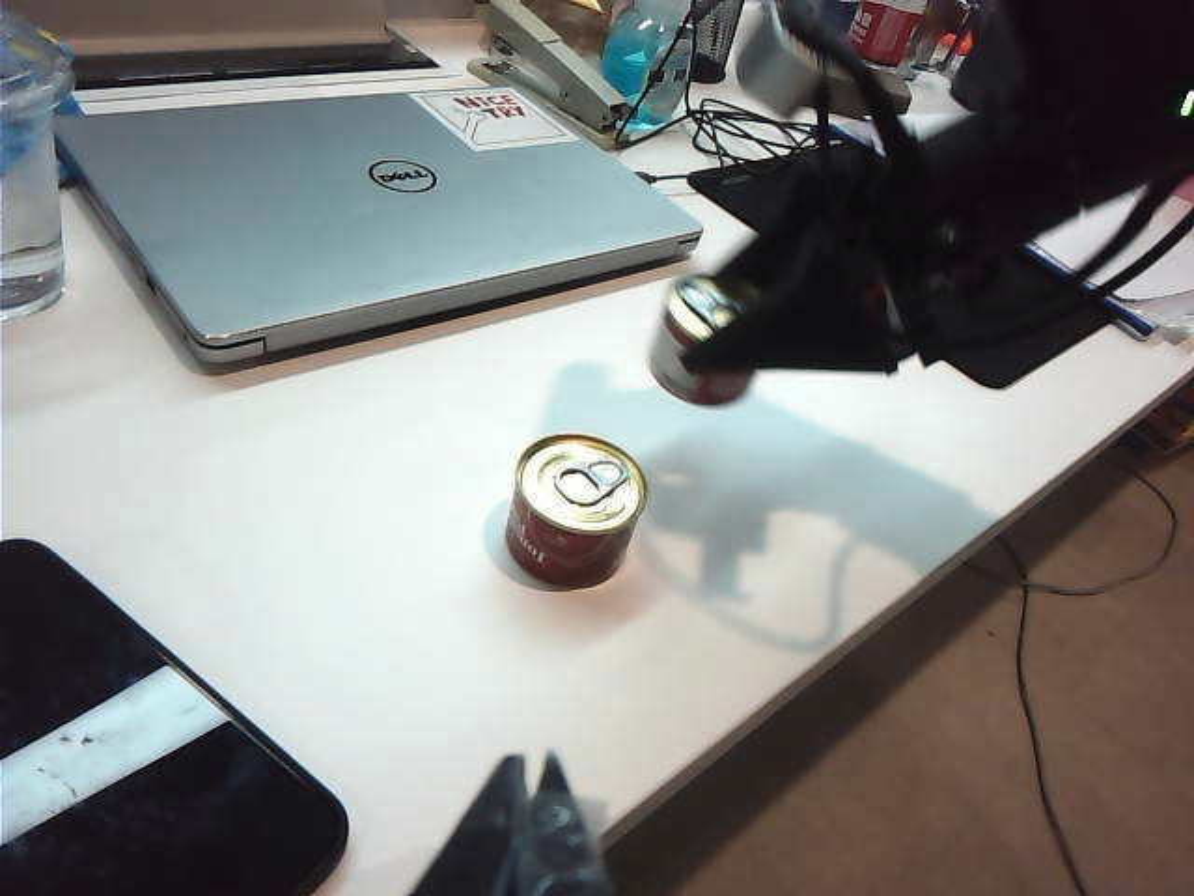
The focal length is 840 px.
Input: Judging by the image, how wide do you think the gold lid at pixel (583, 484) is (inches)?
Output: roughly 2.1 inches
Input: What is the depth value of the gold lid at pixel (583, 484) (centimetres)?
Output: 34.0 centimetres from the camera.
